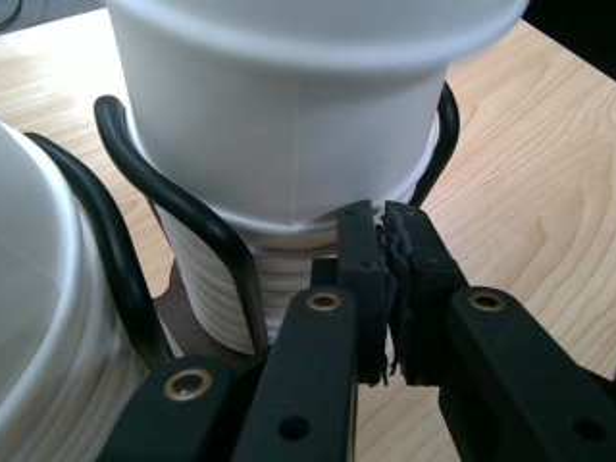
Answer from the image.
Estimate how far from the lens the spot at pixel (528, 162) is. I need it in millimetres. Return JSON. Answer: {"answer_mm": 297}
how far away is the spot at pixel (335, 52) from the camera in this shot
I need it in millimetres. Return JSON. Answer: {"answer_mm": 68}
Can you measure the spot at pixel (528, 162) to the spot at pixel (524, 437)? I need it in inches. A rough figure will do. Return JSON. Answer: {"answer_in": 12}
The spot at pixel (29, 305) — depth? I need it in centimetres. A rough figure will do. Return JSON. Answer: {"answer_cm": 6}
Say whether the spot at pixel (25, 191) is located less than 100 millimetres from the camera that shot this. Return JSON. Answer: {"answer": true}
